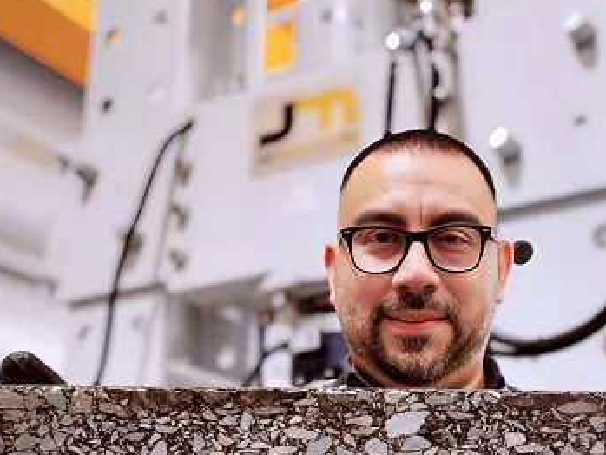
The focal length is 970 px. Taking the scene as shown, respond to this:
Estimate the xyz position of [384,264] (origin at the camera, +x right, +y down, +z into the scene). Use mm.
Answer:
(76, 35, 900)

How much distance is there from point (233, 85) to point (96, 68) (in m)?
0.25

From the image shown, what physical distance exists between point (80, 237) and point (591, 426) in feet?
4.26

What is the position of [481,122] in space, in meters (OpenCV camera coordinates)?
(0.25, -0.15, 1.37)

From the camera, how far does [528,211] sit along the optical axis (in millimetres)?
1303

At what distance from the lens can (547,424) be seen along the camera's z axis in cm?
52

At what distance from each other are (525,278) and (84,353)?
750 mm

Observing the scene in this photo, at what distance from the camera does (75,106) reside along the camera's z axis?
298 cm

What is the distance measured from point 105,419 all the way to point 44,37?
82.5 inches

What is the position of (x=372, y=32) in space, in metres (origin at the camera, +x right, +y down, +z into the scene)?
(0.15, -0.40, 2.03)

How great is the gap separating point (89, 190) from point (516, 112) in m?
0.77

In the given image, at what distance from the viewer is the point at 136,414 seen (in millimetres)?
532

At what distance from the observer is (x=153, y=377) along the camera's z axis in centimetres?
154

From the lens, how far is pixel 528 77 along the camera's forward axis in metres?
1.36

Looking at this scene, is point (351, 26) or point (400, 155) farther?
point (351, 26)

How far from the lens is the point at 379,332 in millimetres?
887

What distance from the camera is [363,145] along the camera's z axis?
4.74 feet

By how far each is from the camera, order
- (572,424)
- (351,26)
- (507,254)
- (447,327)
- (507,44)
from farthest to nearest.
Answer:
1. (351,26)
2. (507,44)
3. (507,254)
4. (447,327)
5. (572,424)

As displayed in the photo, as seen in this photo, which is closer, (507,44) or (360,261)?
(360,261)

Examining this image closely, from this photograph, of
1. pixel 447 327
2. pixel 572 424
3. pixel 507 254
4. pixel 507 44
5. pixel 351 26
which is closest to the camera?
pixel 572 424

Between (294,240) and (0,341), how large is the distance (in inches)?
60.2

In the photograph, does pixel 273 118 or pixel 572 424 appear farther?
pixel 273 118

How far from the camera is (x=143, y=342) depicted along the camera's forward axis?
1.57 m
